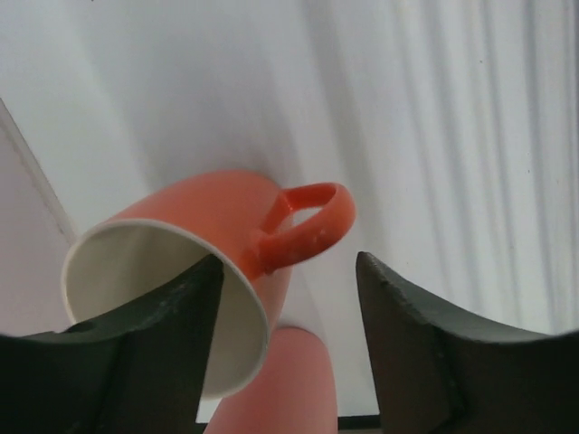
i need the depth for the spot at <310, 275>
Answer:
Roughly 22.2 cm
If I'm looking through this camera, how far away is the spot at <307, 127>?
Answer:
Roughly 18.5 cm
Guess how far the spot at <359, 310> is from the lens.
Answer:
Roughly 22.6 cm
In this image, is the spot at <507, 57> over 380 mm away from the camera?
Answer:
No
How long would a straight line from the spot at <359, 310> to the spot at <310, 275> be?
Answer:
Roughly 3.9 cm
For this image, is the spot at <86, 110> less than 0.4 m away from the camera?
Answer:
Yes
